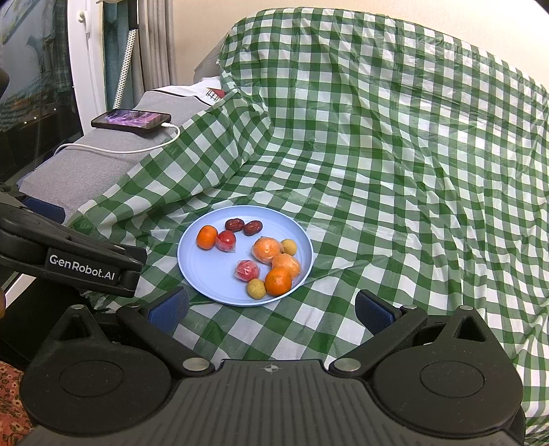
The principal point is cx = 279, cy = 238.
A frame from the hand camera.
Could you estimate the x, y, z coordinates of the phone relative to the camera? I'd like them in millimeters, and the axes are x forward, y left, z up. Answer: [382, 243, 192]
